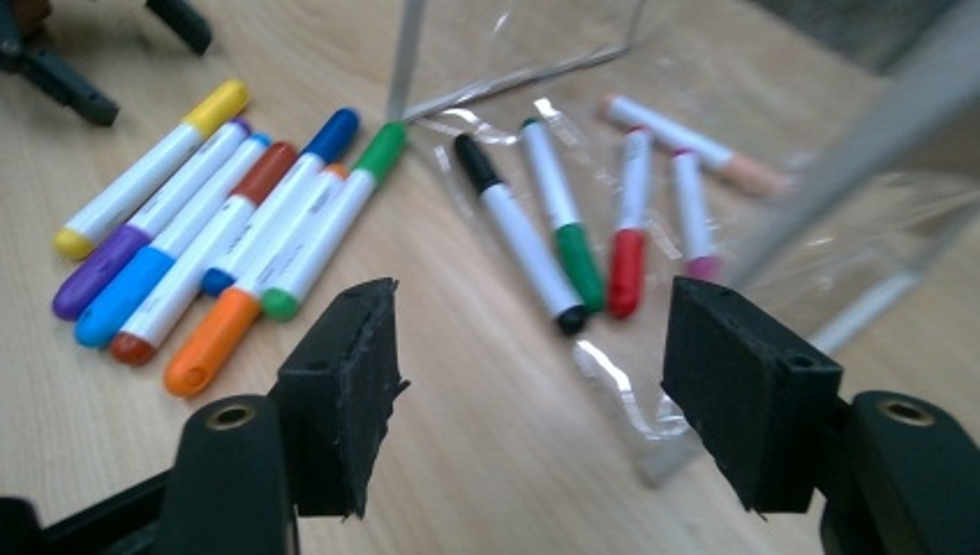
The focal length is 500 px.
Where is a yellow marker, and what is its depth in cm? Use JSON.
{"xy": [91, 225], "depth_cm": 22.9}
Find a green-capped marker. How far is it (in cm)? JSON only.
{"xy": [329, 220], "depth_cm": 24.2}
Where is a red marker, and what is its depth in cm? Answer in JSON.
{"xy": [627, 271], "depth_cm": 23.9}
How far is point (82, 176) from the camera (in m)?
0.261
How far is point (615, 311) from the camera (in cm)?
23.5
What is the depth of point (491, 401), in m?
0.212
